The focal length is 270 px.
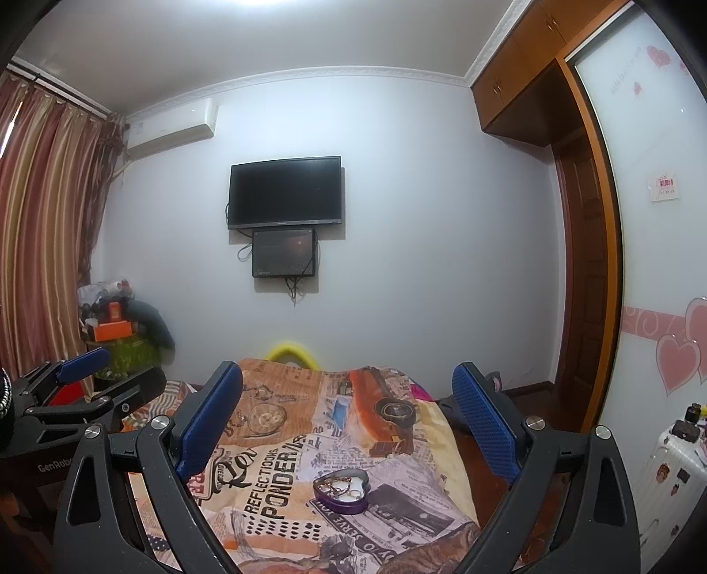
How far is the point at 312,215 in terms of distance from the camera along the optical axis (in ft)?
5.161

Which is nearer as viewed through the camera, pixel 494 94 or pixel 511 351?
pixel 494 94

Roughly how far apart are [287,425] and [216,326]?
119.4 cm

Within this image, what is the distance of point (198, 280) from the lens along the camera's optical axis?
1.668 meters

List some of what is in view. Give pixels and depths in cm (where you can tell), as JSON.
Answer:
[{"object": "cluttered stand", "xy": [119, 334], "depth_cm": 125.2}, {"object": "TV", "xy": [285, 192], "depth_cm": 156.2}, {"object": "white suitcase", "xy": [676, 455]}]

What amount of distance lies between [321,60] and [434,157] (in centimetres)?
111.0

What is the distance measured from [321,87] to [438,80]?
914mm

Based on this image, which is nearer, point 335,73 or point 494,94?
point 494,94

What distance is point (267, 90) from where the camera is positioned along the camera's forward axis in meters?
1.573

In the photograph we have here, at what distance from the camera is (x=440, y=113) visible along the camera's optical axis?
62.38 inches

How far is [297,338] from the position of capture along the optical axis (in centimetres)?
170.0

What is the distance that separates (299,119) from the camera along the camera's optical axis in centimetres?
159.6

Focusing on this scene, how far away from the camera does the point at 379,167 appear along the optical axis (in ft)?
5.321

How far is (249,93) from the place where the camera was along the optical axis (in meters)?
1.572

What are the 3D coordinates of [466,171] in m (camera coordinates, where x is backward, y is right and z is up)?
(-1.618, 0.851, 0.834)

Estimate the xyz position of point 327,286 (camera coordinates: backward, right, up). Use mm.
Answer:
(-1676, -101, 34)

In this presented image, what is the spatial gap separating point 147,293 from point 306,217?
1.334m

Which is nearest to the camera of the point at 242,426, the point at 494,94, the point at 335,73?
the point at 242,426
